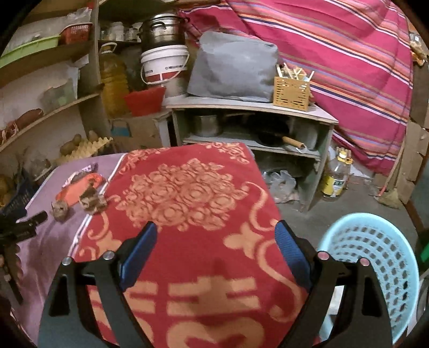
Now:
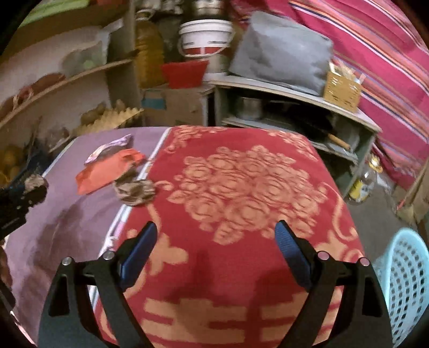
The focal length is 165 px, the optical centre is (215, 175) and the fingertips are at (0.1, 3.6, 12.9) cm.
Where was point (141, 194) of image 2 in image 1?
[96, 205]
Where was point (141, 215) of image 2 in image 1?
[97, 220]
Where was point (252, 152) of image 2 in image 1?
[186, 165]
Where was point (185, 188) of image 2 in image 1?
[128, 199]
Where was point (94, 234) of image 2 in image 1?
[67, 237]
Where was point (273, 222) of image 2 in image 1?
[189, 219]
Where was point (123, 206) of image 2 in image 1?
[87, 215]
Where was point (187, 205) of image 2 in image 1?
[127, 211]
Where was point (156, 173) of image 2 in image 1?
[111, 190]
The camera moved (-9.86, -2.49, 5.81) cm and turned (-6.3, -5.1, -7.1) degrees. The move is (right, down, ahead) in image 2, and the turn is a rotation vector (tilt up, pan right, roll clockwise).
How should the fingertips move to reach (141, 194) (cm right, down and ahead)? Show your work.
In image 1: (96, 205)
Lens distortion: too large to triangulate
Depth ≈ 21.1 cm
Right of the camera ≈ -10.2 cm
Down from the camera ≈ 2.6 cm
From the fingertips = (right, down, depth) - fingertips = (-10.2, 2.6, 21.1) - (0.1, 3.6, 12.9) = (-10.3, -1.0, 8.2) cm
Would closing now pinch that exact spot? no
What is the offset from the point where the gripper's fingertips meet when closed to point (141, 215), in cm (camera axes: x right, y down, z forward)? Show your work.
In image 1: (97, 220)
Lens distortion: too large to triangulate
Depth ≈ 20.2 cm
Right of the camera ≈ -9.9 cm
Down from the camera ≈ 5.4 cm
From the fingertips = (right, down, depth) - fingertips = (-9.9, 5.4, 20.2) - (0.1, 3.6, 12.9) = (-10.0, 1.8, 7.3) cm
Would closing now pinch that exact spot? no
